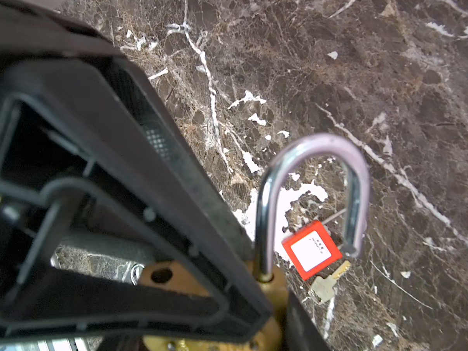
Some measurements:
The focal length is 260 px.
- Would the red padlock have to move rightward in the picture to reach its centre? Answer in JSON.
- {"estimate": "no"}
- In standard image coordinates, is the x value of the key at pixel <329, 283> greater than half the image width? Answer in JSON.
- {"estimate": "yes"}
